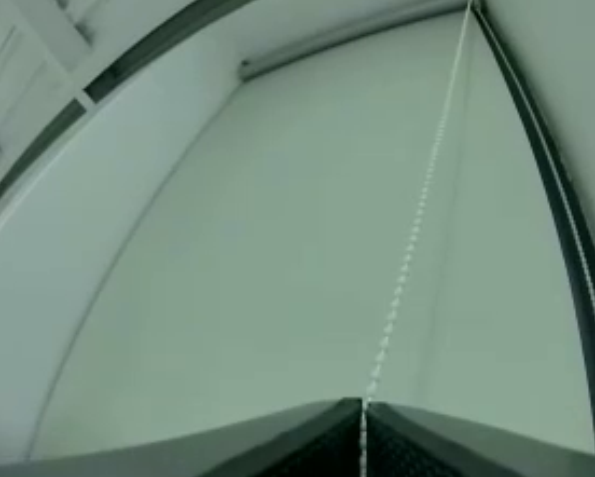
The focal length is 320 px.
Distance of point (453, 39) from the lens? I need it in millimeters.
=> 611 millimeters.
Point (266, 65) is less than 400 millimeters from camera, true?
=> No.
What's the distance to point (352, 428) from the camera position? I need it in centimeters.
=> 9.3 centimeters.
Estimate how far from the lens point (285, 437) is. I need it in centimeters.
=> 7.8 centimeters.
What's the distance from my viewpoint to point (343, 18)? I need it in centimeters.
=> 82.0 centimeters.
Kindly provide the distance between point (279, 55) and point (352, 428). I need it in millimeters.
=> 1044 millimeters.
